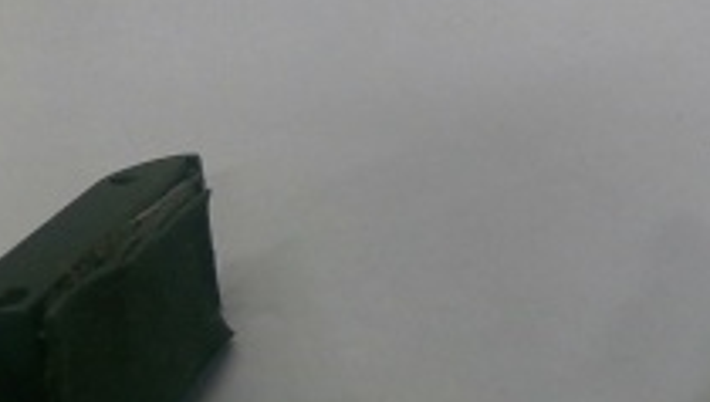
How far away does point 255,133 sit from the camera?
0.13m

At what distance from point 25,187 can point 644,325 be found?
9.1cm

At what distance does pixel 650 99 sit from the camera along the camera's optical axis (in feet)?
0.40

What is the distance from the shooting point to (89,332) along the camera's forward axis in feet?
0.23

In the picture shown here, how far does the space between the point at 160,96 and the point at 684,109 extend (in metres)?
0.09

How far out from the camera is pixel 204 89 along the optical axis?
132 millimetres

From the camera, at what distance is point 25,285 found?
69mm

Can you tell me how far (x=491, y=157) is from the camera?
0.12 metres

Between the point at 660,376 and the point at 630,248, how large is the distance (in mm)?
20

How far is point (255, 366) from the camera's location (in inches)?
4.02

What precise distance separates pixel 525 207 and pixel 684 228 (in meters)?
0.03

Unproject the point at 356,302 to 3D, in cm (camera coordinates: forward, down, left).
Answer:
(10.6, 1.5, -0.1)

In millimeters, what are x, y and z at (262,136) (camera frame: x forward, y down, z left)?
(125, -11, 15)

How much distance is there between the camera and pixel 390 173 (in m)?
0.12

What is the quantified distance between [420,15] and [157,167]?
66 millimetres

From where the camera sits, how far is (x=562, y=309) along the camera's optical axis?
0.10 metres

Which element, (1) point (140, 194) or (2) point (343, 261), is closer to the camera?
(1) point (140, 194)

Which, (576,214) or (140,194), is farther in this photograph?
(576,214)

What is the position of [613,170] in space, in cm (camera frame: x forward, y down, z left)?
(11.5, -0.5, -4.2)

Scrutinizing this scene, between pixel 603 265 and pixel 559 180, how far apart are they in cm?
1.6

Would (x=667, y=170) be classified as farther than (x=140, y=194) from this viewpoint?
Yes
